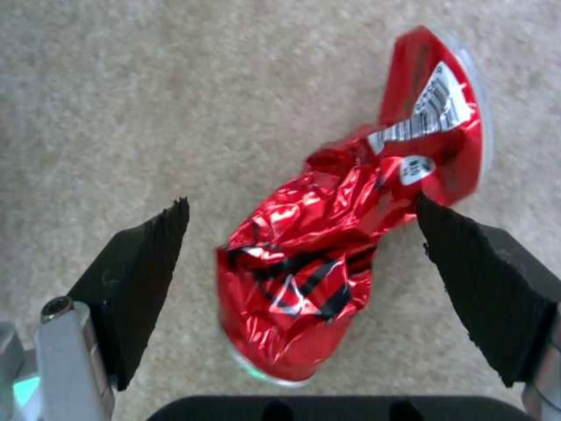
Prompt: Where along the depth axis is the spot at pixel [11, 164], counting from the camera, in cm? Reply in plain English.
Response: The estimated depth of the spot at pixel [11, 164] from the camera is 22.7cm.

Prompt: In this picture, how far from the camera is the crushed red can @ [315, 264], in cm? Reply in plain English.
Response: The z-distance from the camera to the crushed red can @ [315, 264] is 12.1cm.

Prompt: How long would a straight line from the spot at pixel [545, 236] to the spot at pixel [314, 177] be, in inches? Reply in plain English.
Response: Going straight from the spot at pixel [545, 236] to the spot at pixel [314, 177] covers 4.3in.

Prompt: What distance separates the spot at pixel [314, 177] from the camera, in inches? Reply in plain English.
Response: Seen from the camera, the spot at pixel [314, 177] lies at a depth of 5.1in.

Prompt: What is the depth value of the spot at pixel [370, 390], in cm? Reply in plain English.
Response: Relative to the camera, the spot at pixel [370, 390] sits at a depth of 14.5cm.

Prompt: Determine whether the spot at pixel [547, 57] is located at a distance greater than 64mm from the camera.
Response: Yes

